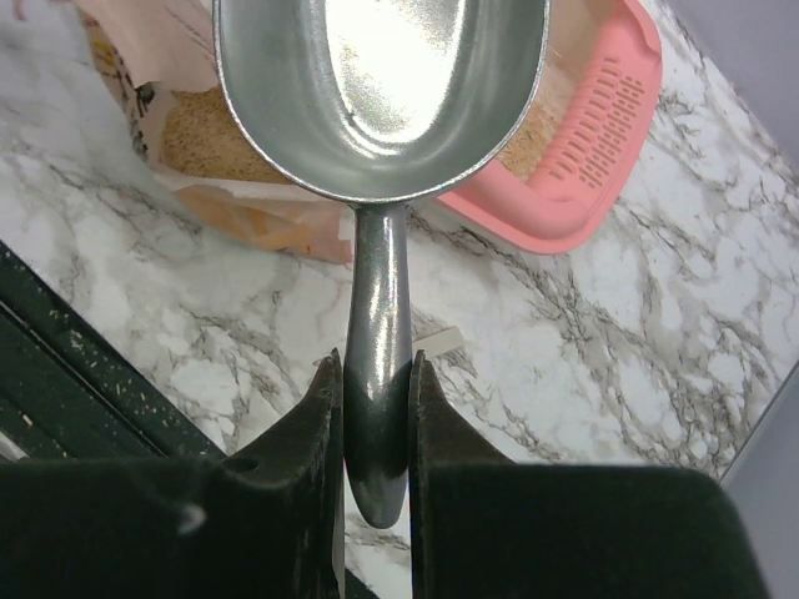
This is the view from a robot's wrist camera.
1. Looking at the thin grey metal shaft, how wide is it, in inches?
0.7
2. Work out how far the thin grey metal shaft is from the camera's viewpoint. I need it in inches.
5.0
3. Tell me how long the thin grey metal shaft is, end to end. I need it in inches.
3.3
